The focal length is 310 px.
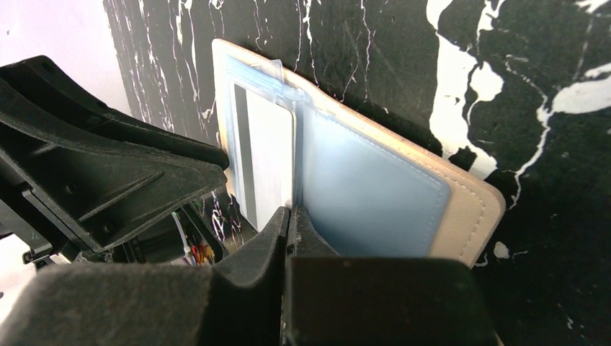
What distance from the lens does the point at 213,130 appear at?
23.2 cm

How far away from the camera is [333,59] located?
0.112 m

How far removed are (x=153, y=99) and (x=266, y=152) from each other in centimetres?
28.0

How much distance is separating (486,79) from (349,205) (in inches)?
2.56

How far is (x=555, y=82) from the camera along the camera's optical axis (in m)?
0.063

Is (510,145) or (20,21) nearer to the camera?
(510,145)

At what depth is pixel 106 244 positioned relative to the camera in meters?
0.174

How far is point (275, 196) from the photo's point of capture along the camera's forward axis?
6.41 inches

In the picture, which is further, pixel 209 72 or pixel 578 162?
pixel 209 72

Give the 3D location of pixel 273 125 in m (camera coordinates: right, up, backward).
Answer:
(-0.015, 0.024, -0.147)

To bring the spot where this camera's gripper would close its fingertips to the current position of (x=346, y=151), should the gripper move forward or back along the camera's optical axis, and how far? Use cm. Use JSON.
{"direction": "back", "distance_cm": 3.5}

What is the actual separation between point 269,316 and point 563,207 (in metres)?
0.067

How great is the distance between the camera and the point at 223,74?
0.177m

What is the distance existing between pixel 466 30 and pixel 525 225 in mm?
49

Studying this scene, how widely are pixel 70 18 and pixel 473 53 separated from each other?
23.76 inches

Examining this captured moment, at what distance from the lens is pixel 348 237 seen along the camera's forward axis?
0.127 meters

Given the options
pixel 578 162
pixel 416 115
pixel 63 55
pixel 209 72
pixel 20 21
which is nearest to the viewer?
pixel 578 162

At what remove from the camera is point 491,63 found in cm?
7.1

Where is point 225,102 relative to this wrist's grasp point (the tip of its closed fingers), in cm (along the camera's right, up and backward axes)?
(-3.9, 6.1, -3.4)

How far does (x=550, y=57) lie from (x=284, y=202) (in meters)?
0.117

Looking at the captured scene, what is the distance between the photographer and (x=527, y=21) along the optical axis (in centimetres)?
6.4

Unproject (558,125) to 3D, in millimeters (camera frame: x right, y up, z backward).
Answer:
(53, 10, -64)

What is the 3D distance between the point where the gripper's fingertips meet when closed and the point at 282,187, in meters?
0.014

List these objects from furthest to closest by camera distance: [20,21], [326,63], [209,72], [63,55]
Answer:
[63,55] > [20,21] > [209,72] > [326,63]

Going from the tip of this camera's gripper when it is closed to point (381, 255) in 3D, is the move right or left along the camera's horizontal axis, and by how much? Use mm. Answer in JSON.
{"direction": "right", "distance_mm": 35}

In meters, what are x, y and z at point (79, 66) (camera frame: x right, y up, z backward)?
(-0.369, 0.178, -0.503)

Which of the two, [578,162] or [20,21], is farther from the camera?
[20,21]
